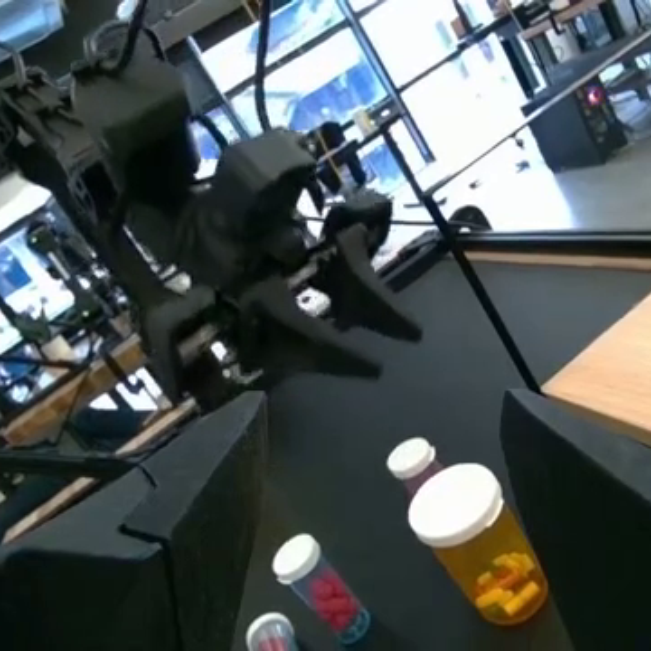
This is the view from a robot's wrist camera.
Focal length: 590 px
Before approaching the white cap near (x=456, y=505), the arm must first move 40 millimetres to the right and 112 millimetres down.
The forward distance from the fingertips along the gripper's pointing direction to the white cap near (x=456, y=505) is 122 millimetres.
